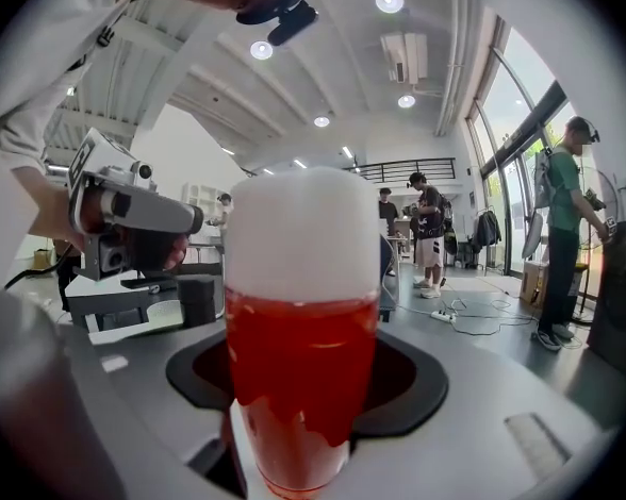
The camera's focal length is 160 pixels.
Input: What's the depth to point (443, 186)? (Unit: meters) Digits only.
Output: 4.29
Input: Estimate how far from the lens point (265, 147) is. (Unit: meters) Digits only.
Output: 7.51
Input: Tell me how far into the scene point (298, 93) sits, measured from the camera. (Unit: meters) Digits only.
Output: 4.43
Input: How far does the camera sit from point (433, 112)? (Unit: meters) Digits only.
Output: 3.96
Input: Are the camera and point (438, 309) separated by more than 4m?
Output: no
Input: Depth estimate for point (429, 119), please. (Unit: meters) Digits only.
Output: 4.15
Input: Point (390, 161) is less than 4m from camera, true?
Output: no
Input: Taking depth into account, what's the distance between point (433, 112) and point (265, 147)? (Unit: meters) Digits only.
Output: 7.93
